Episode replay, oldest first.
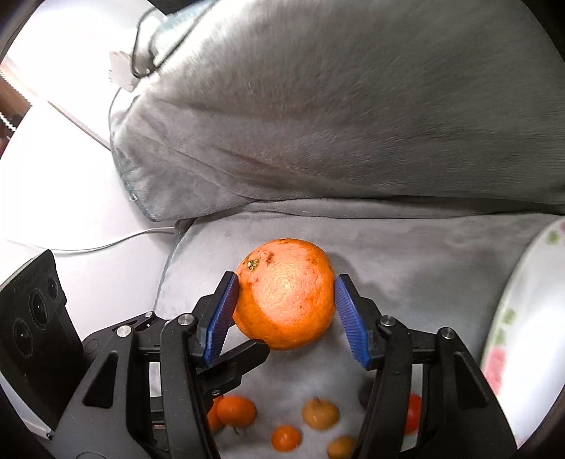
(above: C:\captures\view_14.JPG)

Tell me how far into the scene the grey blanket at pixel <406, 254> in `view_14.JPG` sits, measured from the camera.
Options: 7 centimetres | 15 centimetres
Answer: 15 centimetres
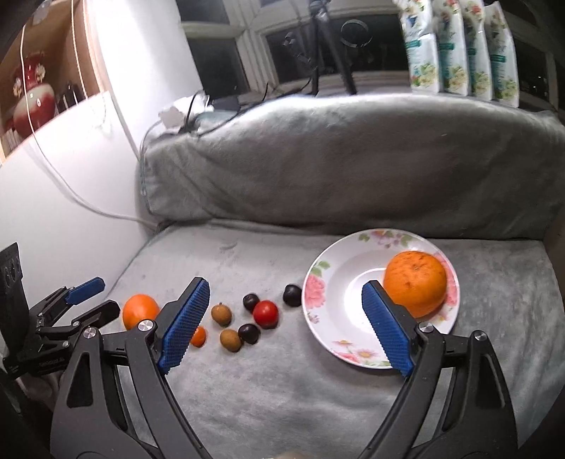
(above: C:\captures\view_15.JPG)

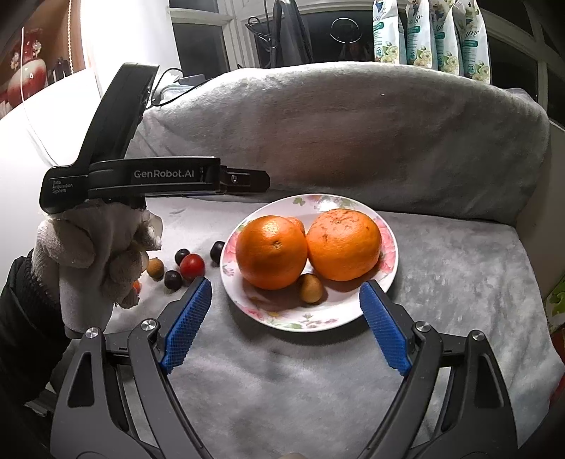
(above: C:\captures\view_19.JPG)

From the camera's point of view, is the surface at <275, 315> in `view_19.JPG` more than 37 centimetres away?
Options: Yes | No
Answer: No
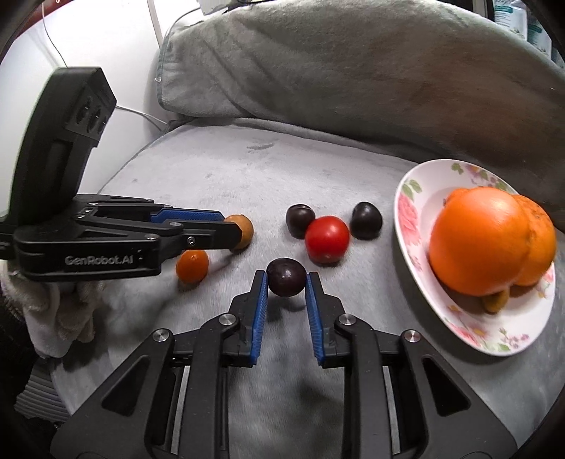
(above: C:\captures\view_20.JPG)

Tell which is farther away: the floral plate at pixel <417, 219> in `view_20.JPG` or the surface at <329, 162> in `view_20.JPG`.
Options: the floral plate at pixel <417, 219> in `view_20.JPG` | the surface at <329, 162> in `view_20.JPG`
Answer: the surface at <329, 162> in `view_20.JPG`
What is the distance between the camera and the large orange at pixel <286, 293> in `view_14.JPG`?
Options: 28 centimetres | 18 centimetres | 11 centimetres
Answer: 11 centimetres
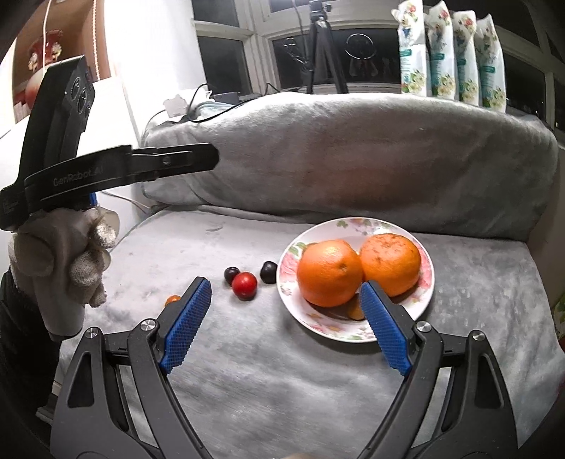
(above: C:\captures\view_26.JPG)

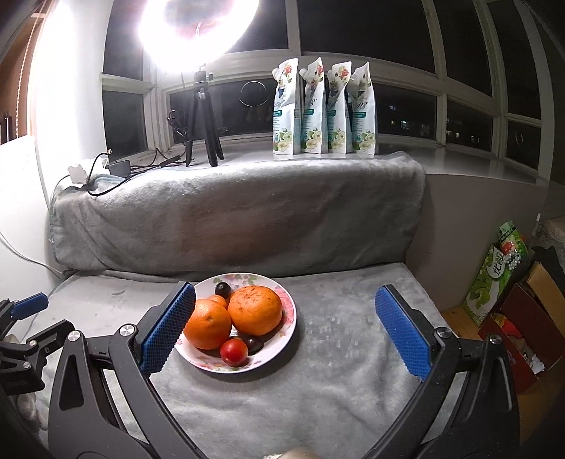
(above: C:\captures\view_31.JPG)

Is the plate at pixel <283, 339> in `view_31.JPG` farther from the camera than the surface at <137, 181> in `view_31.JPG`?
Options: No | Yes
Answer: No
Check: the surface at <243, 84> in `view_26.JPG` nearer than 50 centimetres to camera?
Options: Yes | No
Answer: No
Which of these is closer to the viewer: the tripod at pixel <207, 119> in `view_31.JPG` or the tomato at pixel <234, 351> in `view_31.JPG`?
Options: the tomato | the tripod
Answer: the tomato
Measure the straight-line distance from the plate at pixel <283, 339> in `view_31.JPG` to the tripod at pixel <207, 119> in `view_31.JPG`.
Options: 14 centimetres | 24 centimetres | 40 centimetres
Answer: 40 centimetres
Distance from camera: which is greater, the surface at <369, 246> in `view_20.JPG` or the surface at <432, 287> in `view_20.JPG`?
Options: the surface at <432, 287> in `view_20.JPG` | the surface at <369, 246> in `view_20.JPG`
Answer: the surface at <369, 246> in `view_20.JPG`
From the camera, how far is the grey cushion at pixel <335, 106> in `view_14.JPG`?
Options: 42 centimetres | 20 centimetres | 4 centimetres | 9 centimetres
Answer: 9 centimetres
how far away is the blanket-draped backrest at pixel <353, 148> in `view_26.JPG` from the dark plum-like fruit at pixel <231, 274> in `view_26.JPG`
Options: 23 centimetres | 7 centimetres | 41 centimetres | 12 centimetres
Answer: 23 centimetres
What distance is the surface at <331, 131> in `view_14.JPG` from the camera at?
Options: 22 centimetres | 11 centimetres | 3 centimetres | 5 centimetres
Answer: 11 centimetres
